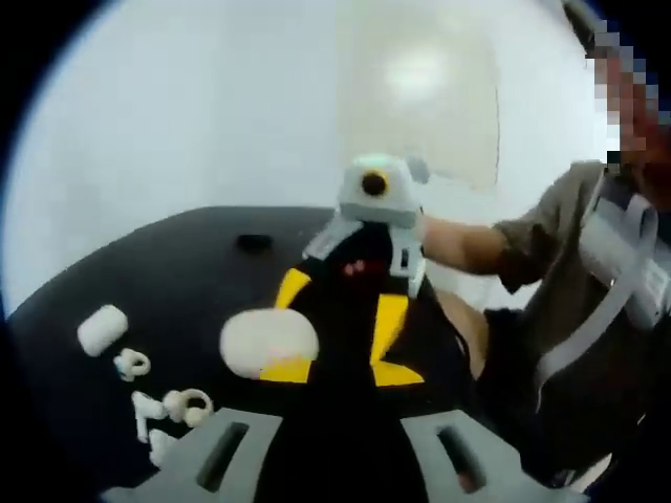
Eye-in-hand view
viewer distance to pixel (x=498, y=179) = 63 centimetres
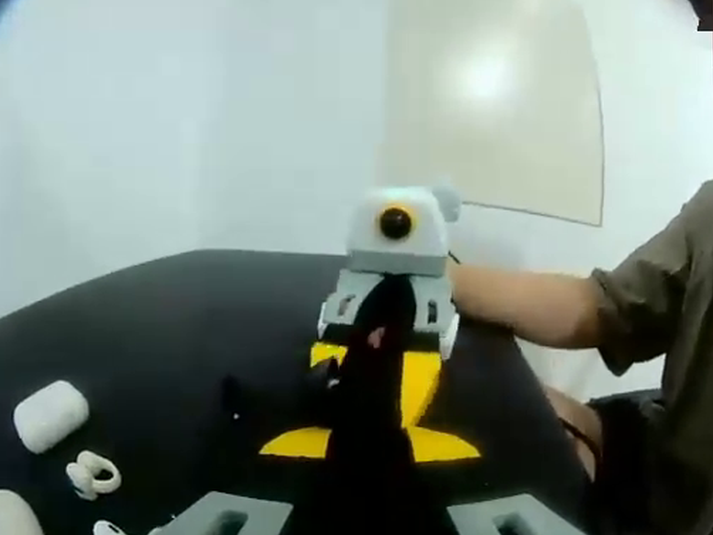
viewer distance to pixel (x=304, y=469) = 7 centimetres
